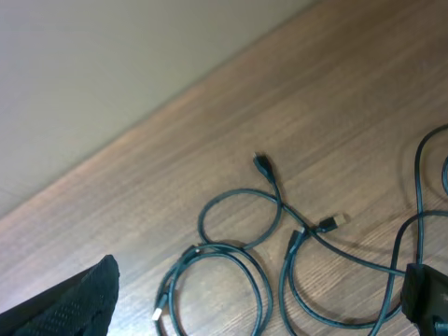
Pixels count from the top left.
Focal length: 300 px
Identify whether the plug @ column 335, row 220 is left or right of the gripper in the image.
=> right
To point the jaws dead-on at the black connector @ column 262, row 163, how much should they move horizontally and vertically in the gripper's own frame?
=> 0.5 centimeters left; 10.1 centimeters down
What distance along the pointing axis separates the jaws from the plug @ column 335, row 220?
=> 24.5 centimeters
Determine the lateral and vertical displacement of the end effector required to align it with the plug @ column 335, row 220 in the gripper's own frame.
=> 8.6 centimeters right; 14.6 centimeters down
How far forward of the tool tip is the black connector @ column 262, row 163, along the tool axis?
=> 31.7 centimeters
